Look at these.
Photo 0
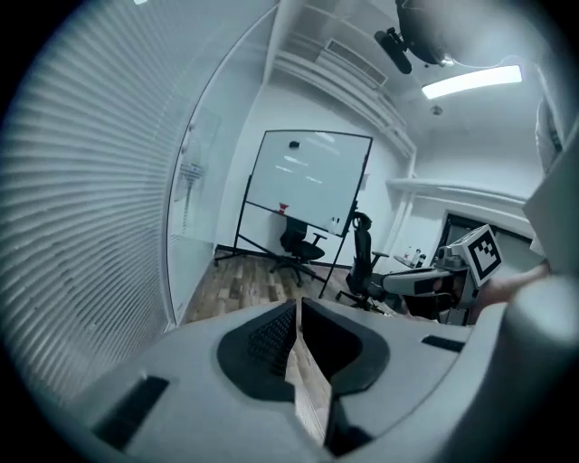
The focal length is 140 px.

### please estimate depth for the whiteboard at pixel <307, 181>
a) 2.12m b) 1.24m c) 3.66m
b

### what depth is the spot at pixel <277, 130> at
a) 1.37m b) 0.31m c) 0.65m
a

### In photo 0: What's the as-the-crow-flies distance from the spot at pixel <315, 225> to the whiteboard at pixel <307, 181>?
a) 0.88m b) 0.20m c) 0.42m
c

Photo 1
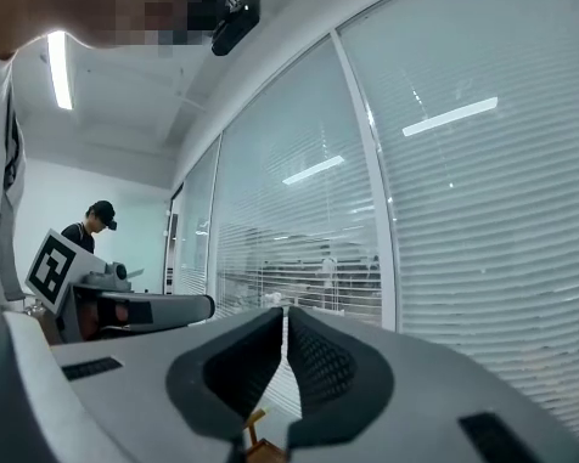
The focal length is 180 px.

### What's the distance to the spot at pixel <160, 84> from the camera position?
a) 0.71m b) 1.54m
b

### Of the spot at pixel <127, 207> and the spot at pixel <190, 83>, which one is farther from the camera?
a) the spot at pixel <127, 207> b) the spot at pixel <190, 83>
a

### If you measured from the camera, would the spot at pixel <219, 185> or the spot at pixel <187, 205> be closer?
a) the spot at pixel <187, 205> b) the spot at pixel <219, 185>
b

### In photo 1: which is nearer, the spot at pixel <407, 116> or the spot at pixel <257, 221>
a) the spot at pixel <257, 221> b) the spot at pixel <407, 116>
b

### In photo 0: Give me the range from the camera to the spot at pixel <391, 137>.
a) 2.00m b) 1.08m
a

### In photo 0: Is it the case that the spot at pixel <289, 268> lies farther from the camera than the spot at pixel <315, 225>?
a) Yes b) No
a

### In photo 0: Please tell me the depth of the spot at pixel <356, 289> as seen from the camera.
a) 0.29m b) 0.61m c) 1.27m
c

